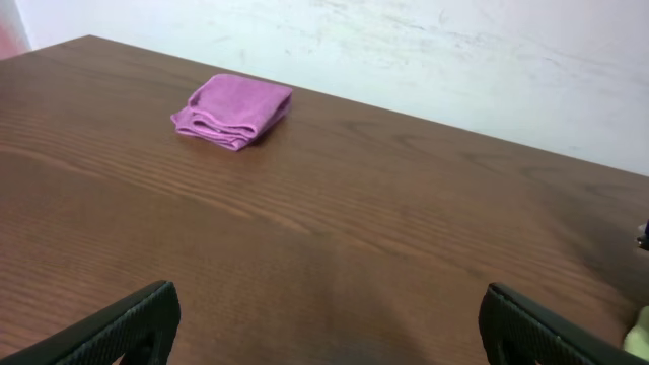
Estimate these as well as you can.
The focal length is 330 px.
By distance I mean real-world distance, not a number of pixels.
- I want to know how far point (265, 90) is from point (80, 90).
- Around 26.7 centimeters.
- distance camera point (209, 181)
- Around 36.9 centimeters.
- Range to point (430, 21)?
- Around 54.9 centimeters.
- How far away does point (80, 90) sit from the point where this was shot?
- Around 47.2 centimeters.
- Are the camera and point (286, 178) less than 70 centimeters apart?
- Yes.
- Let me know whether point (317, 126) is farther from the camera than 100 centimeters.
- No.
